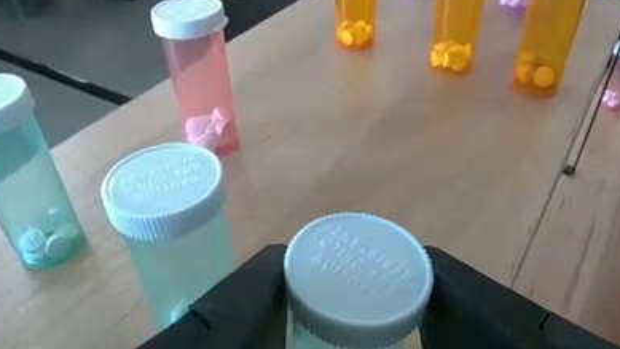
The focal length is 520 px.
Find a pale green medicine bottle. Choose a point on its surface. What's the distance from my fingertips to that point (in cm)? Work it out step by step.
Where the fingertips would meet: at (360, 271), depth ≈ 11.0 cm
Pale green medicine bottle: at (161, 190), depth ≈ 10.9 cm
Forward = object depth - fingertip depth = 10.9 - 11.0 = -0.1 cm
Right of the fingertips ≈ -4.2 cm
Down from the fingertips ≈ -1.7 cm
Straight-line distance = sqrt(forward^2 + right^2 + down^2) = sqrt((-0.1)^2 + (-4.2)^2 + (-1.7)^2) = 4.5 cm
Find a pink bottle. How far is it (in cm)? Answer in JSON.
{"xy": [187, 16], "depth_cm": 18.6}
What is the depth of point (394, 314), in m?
0.087
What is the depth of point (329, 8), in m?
0.340
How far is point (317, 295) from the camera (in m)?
0.090
